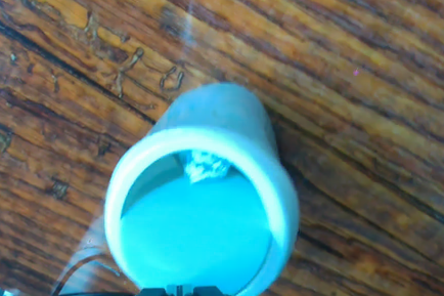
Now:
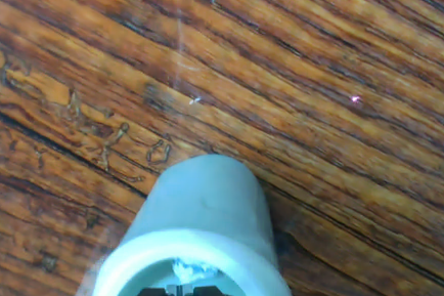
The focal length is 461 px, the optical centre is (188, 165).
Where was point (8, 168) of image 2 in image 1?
[24, 91]
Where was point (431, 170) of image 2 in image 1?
[435, 103]
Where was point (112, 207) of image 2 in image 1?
[123, 135]
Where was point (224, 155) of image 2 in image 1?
[235, 83]
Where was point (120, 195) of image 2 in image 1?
[132, 122]
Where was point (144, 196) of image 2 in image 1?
[154, 122]
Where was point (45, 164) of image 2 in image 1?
[60, 88]
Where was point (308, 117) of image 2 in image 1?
[319, 46]
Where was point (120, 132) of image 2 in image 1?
[134, 58]
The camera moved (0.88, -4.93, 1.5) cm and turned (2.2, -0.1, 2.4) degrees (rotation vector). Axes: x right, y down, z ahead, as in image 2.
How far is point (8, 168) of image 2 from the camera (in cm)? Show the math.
Match in image 1: (24, 91)
Lens distortion: small
Corrected for the turn = (24, 91) rotated by (-2.2, 0.1, -2.4) degrees = (23, 116)
Disparity in y = 116 - 168 = -52 px
Pixels from centre = 116 - 165 = -49 px
Depth = (focal length * move down - pixels from centre * move ahead) / disparity = (461 * (-4.93) - (-49) * 1.5) / (-52) = (-2272.73 - (-73.5)) / (-52) = -2199.23 / (-52) = 42.3 cm
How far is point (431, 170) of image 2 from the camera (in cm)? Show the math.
Match in image 1: (435, 103)
Lens distortion: small
Corrected for the turn = (435, 103) rotated by (-2.2, 0.1, -2.4) degrees = (432, 111)
Disparity in y = 111 - 170 = -59 px
Pixels from centre = 111 - 165 = -54 px
Depth = (focal length * move down - pixels from centre * move ahead) / disparity = (461 * (-4.93) - (-54) * 1.5) / (-59) = (-2272.73 - (-81)) / (-59) = -2191.73 / (-59) = 37.1 cm
